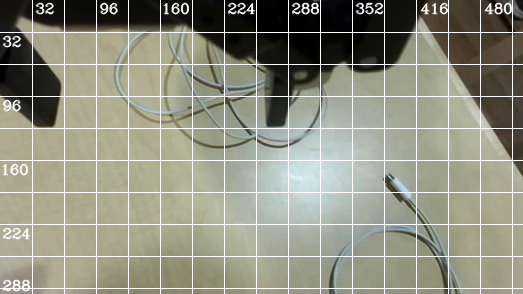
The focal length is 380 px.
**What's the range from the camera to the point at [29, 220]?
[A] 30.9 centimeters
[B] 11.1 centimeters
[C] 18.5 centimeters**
A

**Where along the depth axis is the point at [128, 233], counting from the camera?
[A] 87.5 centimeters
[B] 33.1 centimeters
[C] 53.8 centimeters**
B

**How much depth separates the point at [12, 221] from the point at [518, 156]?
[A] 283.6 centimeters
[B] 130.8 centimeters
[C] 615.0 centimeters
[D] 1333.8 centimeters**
B

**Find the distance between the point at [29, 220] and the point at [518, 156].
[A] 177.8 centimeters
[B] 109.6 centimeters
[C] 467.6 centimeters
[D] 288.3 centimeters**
A

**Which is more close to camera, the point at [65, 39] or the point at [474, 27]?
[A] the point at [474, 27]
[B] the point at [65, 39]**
B

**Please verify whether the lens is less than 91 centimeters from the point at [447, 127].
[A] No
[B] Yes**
B

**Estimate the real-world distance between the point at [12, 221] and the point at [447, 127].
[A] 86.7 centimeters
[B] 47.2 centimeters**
B

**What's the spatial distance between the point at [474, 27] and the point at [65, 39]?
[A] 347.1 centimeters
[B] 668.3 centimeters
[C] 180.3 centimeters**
C

